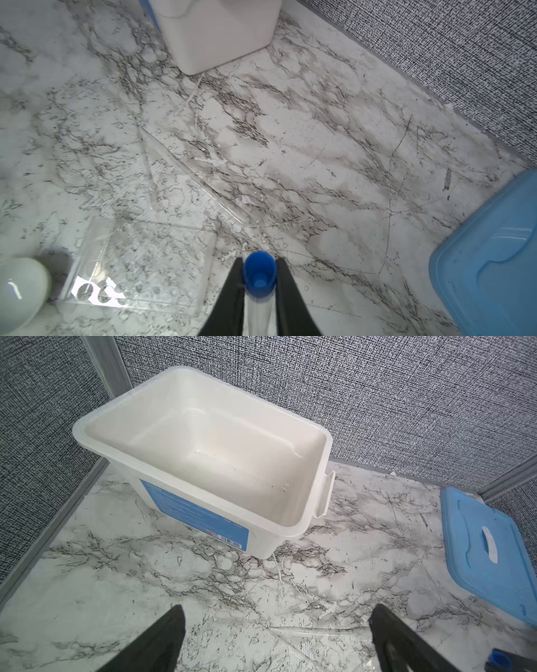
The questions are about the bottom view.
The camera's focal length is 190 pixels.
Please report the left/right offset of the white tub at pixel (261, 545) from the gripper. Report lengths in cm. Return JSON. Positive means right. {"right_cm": -2.1}
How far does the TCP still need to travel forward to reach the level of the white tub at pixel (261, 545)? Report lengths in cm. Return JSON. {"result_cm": 18.9}
